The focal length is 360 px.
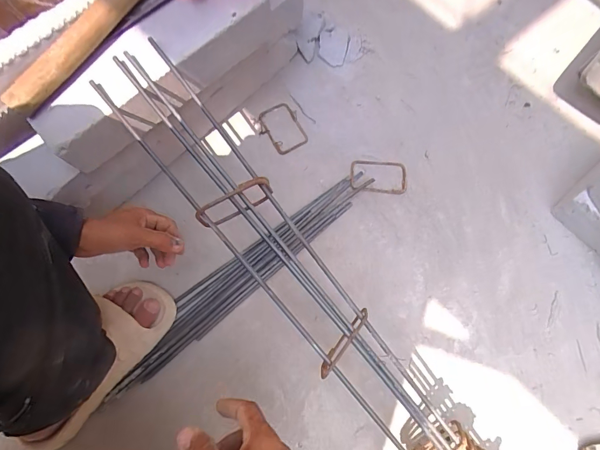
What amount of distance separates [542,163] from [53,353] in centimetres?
79.1

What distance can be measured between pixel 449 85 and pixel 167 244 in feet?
1.93

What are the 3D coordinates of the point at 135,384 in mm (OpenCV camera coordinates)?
(-263, 254, 583)

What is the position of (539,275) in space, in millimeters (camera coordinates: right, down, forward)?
(400, 84, 608)

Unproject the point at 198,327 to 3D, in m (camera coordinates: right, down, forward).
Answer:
(-0.169, 0.170, 0.605)

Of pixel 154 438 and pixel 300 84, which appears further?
pixel 300 84

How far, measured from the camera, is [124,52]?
0.49 m

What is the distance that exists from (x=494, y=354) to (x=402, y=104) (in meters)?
0.46

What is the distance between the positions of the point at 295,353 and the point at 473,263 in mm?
336

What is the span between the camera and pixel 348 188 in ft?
2.17

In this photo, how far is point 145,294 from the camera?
610 mm

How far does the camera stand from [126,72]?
0.49 m

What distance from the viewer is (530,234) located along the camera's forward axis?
624 millimetres

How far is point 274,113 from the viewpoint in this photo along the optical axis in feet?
2.34

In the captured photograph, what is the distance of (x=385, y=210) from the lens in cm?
65.1

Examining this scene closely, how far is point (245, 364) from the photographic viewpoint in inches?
23.29

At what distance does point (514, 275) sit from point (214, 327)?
50.8cm

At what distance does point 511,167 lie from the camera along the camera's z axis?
0.65 metres

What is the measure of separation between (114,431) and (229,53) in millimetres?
607

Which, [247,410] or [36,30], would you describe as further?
[36,30]

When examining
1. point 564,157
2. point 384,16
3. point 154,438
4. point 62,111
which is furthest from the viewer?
point 384,16

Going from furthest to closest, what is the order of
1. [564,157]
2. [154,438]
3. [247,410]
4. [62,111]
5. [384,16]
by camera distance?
[384,16] > [564,157] > [154,438] > [62,111] > [247,410]
